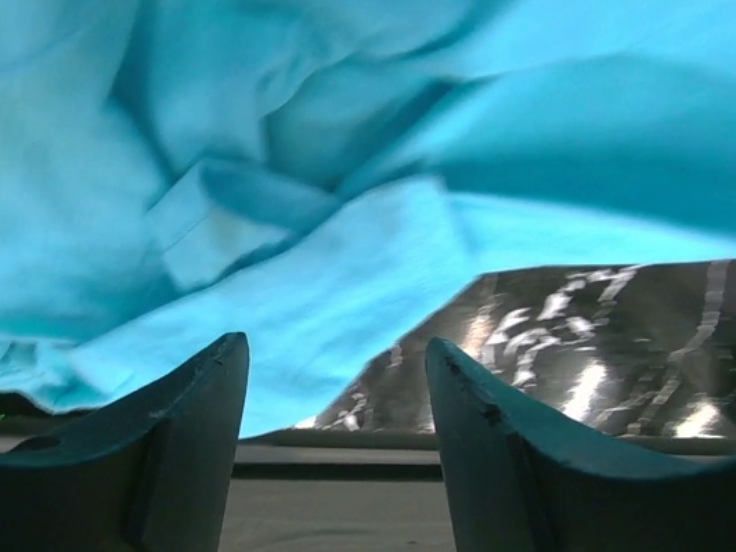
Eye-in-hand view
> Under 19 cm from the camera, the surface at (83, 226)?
yes
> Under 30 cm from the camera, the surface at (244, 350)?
yes
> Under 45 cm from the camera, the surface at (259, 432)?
yes
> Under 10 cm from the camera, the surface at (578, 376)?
no
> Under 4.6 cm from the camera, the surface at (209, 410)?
no
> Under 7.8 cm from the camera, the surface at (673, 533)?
yes
